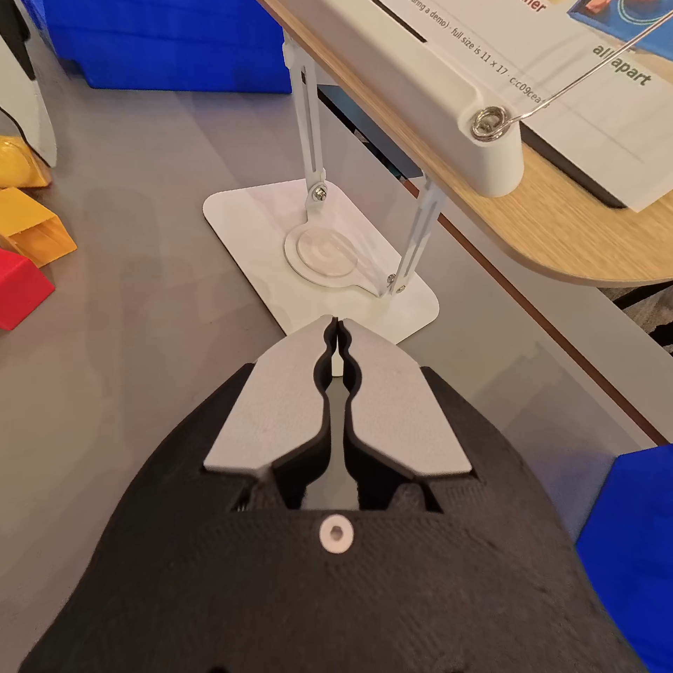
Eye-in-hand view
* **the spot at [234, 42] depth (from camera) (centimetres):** 34.6
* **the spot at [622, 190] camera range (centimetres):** 9.2
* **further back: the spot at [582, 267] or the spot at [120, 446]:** spot at [120, 446]
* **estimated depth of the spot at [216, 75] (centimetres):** 36.7
